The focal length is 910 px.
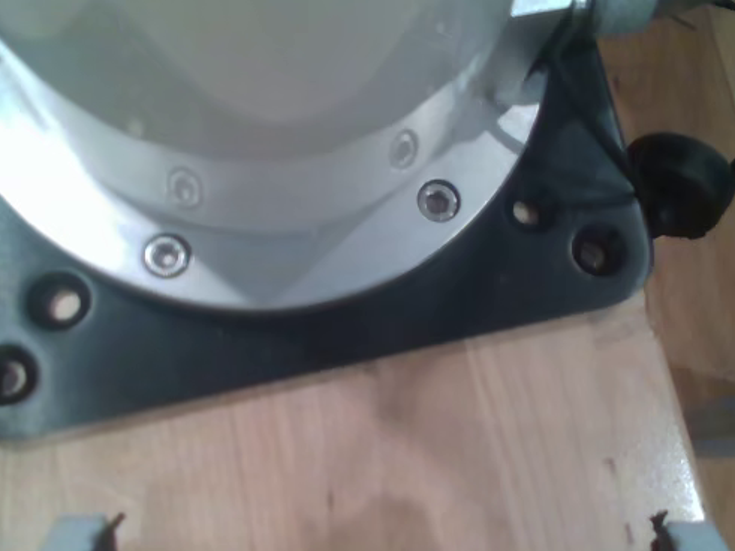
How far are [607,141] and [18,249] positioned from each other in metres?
0.12

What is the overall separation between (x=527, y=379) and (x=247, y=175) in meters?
0.08

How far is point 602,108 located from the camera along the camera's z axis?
197 millimetres

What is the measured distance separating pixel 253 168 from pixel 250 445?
64mm

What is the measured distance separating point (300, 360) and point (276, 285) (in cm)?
1.7

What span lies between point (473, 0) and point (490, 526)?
10.8 centimetres

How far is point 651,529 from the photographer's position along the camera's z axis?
0.614 feet

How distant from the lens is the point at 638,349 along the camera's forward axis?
194 millimetres

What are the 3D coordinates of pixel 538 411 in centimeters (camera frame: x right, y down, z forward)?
(3.6, 2.8, 19.0)

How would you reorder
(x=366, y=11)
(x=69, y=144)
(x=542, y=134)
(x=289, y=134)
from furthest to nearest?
(x=542, y=134) → (x=69, y=144) → (x=289, y=134) → (x=366, y=11)

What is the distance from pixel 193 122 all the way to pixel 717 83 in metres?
1.13

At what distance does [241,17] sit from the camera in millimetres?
102

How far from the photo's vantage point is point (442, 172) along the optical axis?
0.18 meters

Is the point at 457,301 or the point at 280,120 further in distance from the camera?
the point at 457,301

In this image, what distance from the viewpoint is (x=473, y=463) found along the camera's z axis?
187mm

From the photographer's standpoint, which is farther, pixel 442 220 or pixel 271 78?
pixel 442 220

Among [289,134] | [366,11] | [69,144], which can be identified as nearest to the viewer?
[366,11]

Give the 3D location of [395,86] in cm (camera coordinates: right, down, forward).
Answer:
(0.4, -2.7, 13.2)

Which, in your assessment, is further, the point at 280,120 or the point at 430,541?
the point at 430,541

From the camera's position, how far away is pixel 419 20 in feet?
0.39

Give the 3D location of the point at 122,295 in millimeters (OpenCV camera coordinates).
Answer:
(-48, 4, 181)

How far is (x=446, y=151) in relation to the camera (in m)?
0.18

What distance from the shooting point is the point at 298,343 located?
18.4 cm
